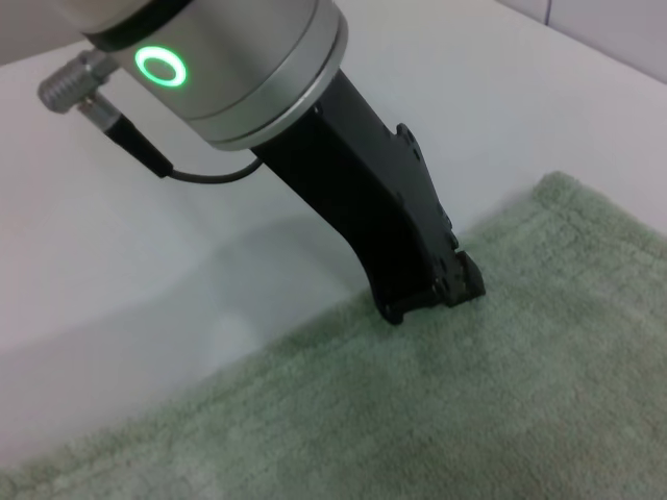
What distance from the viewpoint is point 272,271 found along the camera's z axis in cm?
32.3

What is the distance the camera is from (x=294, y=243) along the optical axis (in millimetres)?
337

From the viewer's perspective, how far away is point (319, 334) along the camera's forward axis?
287 millimetres

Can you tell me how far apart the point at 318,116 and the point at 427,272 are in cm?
8.6

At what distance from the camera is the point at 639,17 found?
0.440 meters

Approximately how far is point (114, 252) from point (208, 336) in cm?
8.4

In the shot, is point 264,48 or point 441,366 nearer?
point 264,48

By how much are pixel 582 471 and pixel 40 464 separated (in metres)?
0.205

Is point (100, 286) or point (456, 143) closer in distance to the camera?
point (100, 286)

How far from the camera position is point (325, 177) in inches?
8.51

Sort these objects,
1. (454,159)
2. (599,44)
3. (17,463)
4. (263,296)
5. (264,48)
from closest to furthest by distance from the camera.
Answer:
(264,48) → (17,463) → (263,296) → (454,159) → (599,44)

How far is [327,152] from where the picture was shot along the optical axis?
20.8 centimetres

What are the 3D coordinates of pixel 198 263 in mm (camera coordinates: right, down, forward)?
(-74, 6, 330)

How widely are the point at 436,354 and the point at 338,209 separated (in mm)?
89

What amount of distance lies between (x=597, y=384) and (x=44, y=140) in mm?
362

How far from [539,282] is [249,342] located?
140mm

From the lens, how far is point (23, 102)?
1.497 ft

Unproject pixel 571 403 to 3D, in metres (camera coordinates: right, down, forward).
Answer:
(0.094, 0.062, 0.258)

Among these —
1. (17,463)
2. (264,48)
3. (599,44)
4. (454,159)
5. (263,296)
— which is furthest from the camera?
(599,44)

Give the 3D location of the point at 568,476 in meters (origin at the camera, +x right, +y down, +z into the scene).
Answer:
(0.085, 0.084, 0.237)

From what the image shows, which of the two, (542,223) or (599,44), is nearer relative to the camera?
(542,223)

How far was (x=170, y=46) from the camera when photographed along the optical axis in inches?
6.63

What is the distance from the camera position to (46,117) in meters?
0.439
